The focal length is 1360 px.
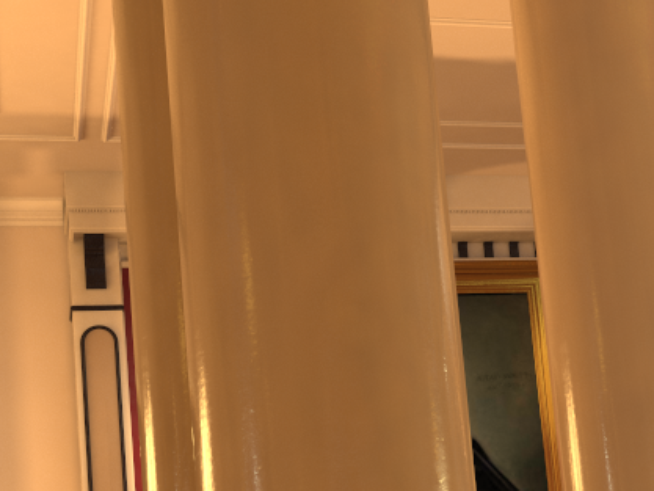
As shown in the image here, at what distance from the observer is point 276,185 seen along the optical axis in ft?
5.50

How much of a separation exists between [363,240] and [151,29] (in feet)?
3.73

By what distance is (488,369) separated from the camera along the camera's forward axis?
1122 centimetres

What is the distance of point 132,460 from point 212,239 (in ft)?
29.5

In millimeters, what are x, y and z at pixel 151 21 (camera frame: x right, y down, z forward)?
(-320, -400, 2670)

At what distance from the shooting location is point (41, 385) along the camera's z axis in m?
10.7

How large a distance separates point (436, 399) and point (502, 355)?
9770 millimetres

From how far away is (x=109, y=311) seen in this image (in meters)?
10.7

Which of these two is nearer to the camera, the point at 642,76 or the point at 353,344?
the point at 353,344

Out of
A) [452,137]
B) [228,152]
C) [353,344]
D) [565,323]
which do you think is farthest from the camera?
[452,137]

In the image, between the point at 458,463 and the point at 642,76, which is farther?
the point at 642,76

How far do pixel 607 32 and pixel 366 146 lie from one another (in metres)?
1.27

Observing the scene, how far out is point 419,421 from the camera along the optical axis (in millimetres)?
1611

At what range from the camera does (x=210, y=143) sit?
174 cm

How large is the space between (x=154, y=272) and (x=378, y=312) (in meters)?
0.97

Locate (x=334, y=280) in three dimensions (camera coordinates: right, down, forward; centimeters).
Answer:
(1, 4, 163)

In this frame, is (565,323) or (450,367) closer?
(450,367)

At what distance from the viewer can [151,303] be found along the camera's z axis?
253 centimetres

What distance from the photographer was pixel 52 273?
435 inches

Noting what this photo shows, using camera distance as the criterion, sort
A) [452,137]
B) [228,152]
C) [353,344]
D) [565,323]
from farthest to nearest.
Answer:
[452,137], [565,323], [228,152], [353,344]

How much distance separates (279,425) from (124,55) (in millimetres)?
1289

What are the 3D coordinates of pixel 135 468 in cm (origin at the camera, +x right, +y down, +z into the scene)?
(-142, 169, 1043)

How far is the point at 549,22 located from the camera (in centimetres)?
288
